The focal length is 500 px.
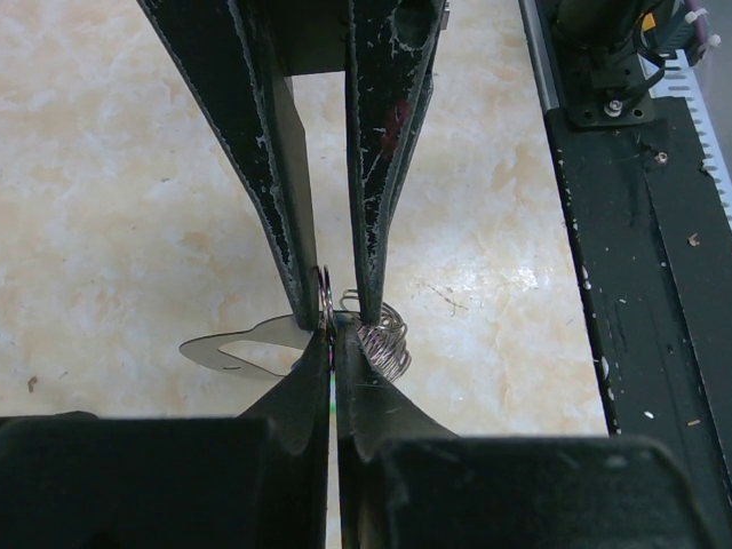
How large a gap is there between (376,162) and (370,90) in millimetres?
15

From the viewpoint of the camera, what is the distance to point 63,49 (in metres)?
0.406

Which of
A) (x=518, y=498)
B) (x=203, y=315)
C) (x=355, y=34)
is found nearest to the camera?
(x=518, y=498)

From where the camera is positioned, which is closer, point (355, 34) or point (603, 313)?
point (355, 34)

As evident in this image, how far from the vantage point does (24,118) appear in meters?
0.382

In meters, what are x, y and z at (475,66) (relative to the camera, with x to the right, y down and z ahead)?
(0.092, -0.176, 0.425)

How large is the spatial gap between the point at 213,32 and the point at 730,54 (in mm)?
510

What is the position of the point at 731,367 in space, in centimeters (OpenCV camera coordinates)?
(24.5, 6.3, 34.4)

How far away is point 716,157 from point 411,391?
307 millimetres

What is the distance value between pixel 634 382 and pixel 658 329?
0.043 m

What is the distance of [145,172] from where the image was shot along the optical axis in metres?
0.373

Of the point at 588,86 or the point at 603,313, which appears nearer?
the point at 603,313

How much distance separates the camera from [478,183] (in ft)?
1.272

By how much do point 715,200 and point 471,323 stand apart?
0.700 ft

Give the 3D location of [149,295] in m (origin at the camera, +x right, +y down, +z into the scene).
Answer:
(-0.154, 0.015, 0.342)

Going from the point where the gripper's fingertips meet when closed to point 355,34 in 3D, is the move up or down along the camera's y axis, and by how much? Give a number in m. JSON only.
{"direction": "up", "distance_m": 0.064}

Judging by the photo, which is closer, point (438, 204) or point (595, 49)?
point (438, 204)

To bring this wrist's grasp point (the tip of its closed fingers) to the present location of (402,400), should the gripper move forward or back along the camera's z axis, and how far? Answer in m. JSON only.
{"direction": "back", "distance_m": 0.055}

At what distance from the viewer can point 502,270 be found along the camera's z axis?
365mm

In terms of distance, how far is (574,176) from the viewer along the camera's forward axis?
15.42 inches

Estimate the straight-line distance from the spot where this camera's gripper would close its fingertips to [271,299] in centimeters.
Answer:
20.6

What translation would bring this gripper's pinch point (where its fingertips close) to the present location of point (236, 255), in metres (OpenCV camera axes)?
(-0.086, -0.033, 0.207)

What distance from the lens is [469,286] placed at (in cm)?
36.0

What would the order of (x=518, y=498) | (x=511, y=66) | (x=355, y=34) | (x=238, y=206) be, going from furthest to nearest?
(x=511, y=66) → (x=238, y=206) → (x=355, y=34) → (x=518, y=498)

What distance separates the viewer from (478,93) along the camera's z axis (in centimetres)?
41.6

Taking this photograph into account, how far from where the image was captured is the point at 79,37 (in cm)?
41.2

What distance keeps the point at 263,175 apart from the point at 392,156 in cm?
2.9
